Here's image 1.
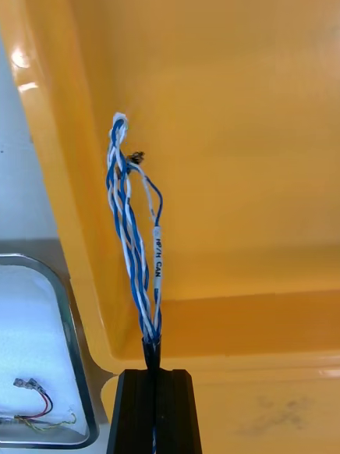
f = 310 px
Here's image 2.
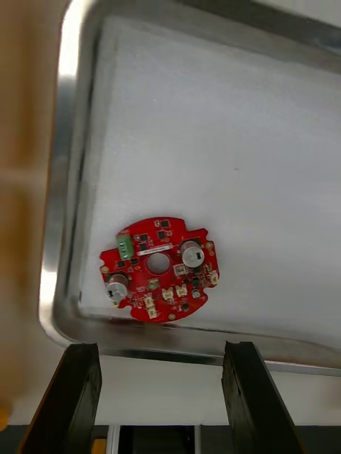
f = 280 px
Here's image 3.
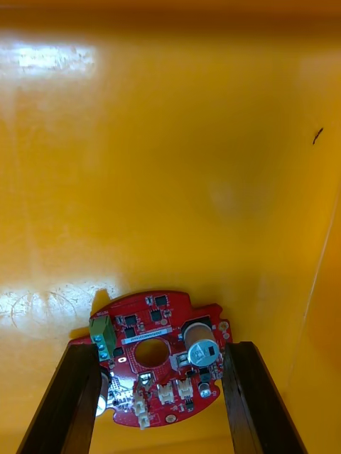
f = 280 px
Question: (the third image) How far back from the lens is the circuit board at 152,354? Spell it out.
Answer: Sixteen centimetres

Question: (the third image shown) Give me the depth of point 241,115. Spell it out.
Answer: Twelve centimetres

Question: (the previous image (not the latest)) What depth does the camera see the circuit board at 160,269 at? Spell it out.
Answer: Twenty-two centimetres

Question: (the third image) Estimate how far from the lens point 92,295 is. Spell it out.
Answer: Fourteen centimetres

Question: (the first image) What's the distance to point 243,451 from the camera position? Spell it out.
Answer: Thirty-eight centimetres

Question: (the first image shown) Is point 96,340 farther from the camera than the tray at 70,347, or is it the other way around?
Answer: The tray at 70,347

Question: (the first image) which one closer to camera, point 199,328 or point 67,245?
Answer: Point 67,245

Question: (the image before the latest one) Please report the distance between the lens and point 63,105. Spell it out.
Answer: Fifteen centimetres

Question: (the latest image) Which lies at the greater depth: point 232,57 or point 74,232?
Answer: Point 74,232

